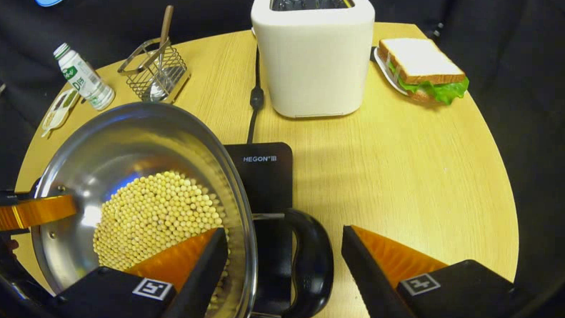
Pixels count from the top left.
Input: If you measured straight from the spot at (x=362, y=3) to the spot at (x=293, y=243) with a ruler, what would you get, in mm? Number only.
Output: 254
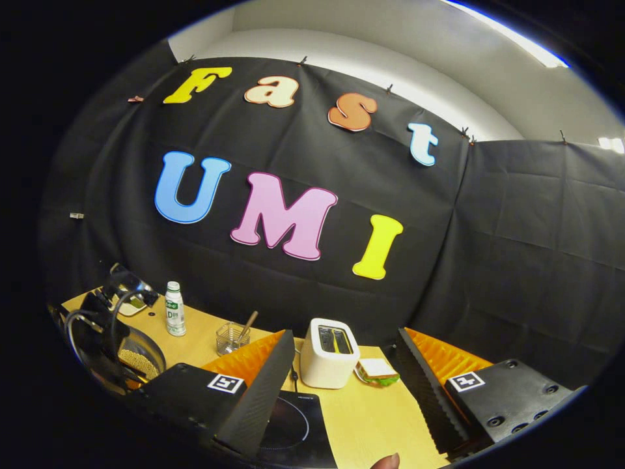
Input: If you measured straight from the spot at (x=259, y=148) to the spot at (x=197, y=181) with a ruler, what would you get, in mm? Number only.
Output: 310
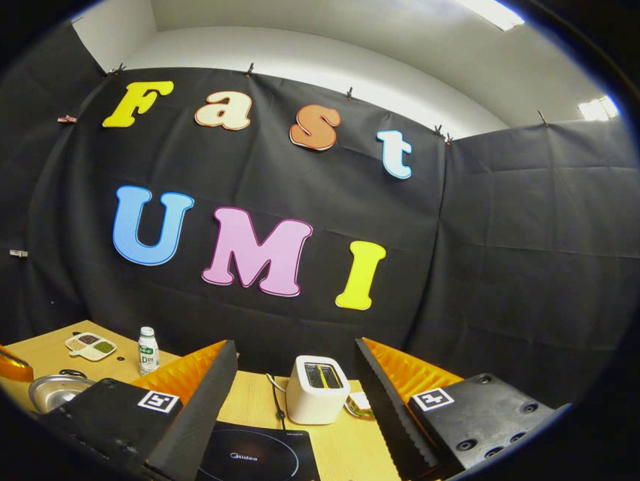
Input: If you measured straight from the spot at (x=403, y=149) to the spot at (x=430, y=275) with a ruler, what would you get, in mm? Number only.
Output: 757
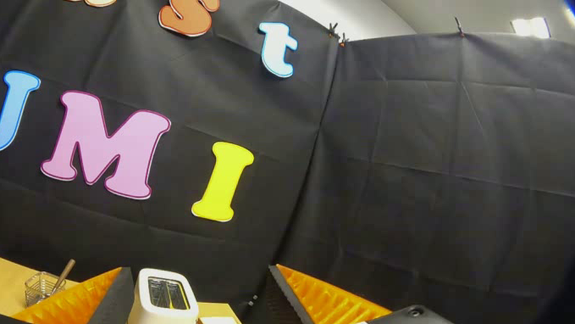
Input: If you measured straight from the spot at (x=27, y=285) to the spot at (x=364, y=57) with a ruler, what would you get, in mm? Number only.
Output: 1689
